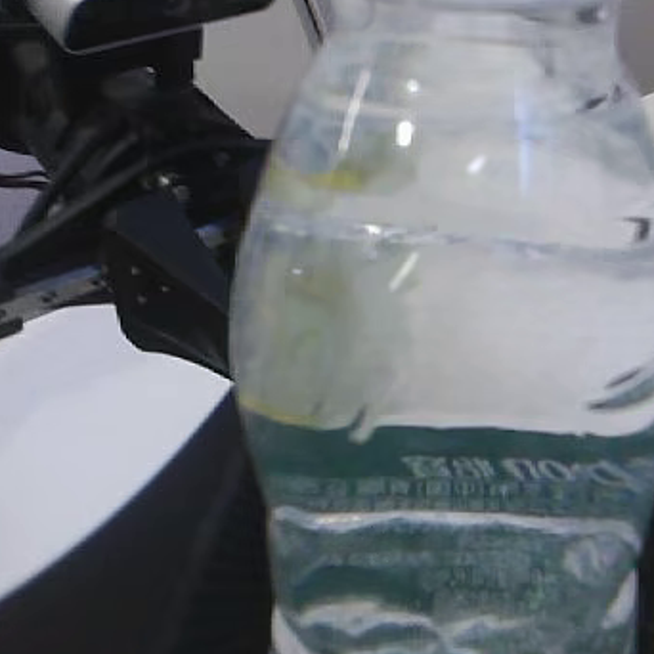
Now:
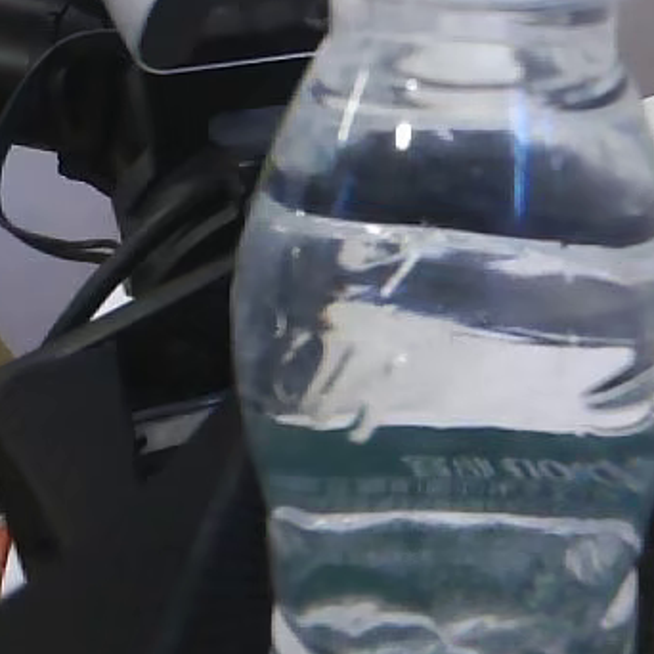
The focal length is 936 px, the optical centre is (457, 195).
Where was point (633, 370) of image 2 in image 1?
moved
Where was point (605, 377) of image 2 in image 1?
moved
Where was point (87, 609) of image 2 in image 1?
on the gripper
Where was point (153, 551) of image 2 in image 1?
on the gripper
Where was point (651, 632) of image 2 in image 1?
on the gripper
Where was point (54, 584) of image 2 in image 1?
on the gripper
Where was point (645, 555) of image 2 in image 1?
on the gripper
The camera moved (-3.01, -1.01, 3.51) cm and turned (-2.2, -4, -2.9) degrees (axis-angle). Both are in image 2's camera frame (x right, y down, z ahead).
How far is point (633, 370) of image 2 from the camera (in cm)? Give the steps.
Match in image 1: it moved, so can't triangulate
Estimated depth ≈ 8.3 cm
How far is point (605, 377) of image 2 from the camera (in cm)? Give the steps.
Match in image 1: it moved, so can't triangulate
Estimated depth ≈ 8.2 cm
